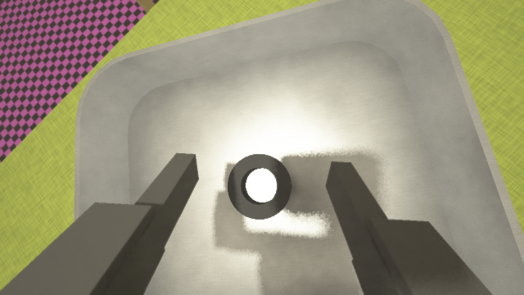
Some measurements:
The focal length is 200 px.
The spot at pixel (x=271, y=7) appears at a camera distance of 22 centimeters.
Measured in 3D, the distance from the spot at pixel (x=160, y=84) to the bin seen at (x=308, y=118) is 17 centimeters.
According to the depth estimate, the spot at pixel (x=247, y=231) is 19 centimeters from the camera.
